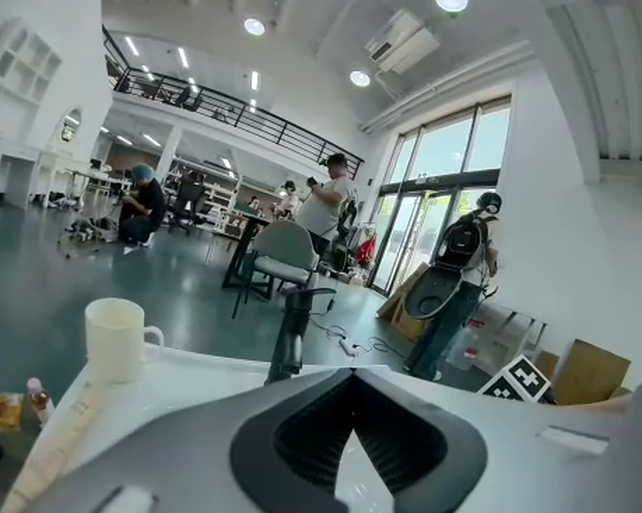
**Check if point (242, 278) is closer to camera than point (458, 175). Return a boolean.**
true

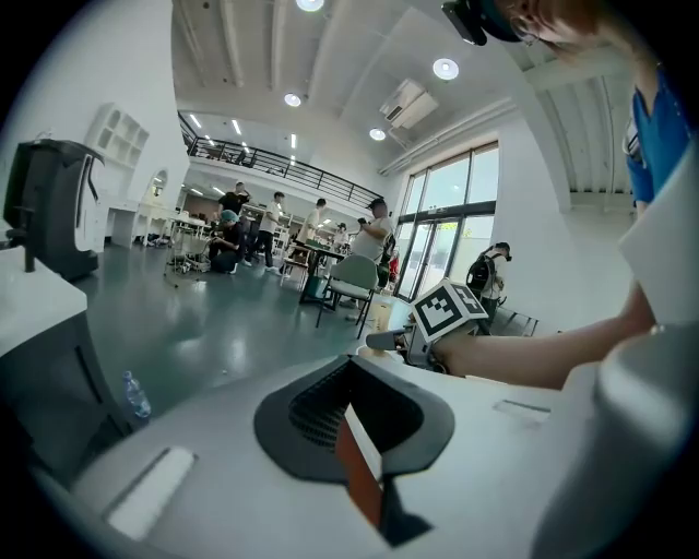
**Check if point (230, 275) is closer to camera than point (449, 263). Return a boolean.**
true

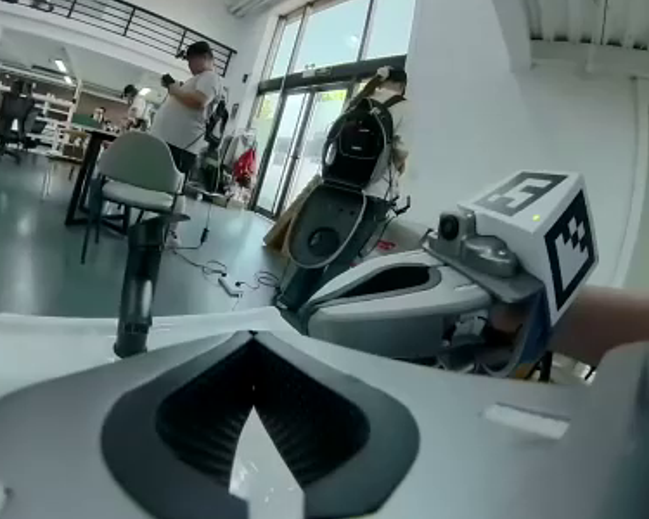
**Check if point (457, 2) is closer to camera than point (75, 293). Return a boolean.**
false

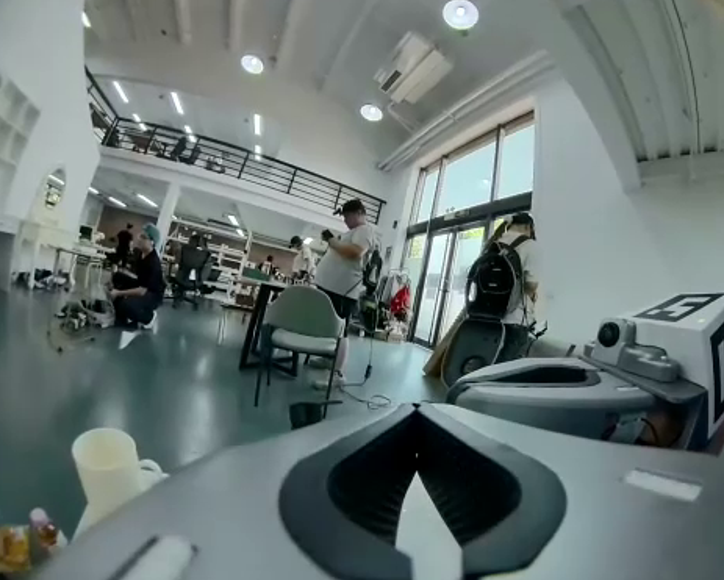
**Check if point (554, 118) is closer to camera than point (507, 171). Return a boolean.**
true

